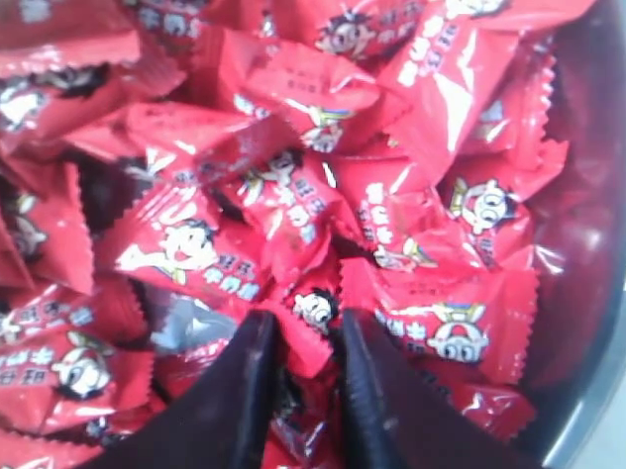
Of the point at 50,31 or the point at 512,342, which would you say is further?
the point at 512,342

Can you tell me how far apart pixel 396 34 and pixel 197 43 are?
0.135 ft

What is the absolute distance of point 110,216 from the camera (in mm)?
109

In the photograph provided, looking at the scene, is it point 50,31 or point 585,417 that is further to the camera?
point 585,417

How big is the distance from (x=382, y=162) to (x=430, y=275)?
2.9 centimetres

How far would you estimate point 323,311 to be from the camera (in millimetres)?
112

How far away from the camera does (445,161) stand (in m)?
0.098

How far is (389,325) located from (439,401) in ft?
0.106

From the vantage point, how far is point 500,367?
110 millimetres

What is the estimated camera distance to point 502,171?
110 millimetres

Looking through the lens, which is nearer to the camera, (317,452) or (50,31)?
(50,31)

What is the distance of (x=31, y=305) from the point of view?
11.0 centimetres

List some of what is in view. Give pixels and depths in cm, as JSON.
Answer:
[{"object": "red candy", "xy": [314, 308], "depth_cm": 11.2}]

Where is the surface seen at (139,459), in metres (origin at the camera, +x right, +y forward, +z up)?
(-0.021, 0.061, -0.028)

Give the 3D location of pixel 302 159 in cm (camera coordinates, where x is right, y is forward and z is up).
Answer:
(-0.2, 10.9, 1.7)

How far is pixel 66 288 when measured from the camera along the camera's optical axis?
0.111m

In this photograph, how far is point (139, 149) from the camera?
0.304ft

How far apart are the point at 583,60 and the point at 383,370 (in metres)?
0.071
